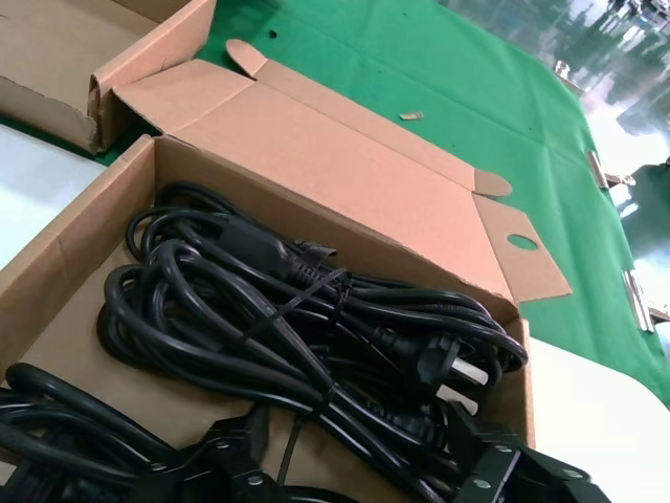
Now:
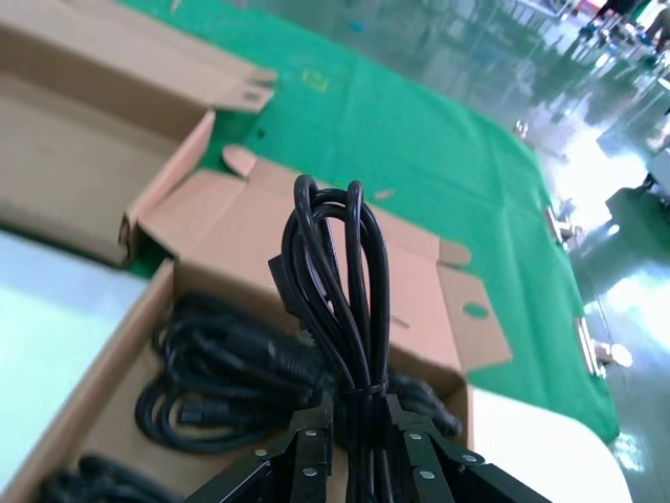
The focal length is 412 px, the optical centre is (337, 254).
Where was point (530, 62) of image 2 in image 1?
[555, 31]
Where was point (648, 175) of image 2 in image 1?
out of view
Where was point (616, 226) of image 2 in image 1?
[635, 205]
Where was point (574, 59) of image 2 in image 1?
[602, 29]
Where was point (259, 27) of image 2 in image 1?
out of view
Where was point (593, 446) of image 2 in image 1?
[654, 408]
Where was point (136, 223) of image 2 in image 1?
[109, 94]
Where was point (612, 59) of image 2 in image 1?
[642, 32]
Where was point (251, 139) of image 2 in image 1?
[261, 39]
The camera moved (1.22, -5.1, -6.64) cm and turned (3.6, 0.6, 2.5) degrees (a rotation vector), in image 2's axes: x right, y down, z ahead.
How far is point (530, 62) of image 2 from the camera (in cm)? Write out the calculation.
In image 1: (555, 31)
Lens distortion: small
Without the rotation = (555, 31) rotated by (-3.6, -0.6, -2.5) degrees = (534, 56)
Parallax in y = 56 - 62 = -6 px, too small to triangulate
Estimated depth ~ 414.7 cm
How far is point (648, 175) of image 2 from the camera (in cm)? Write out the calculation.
In image 1: out of view, so can't triangulate
Estimated depth ~ 293.2 cm
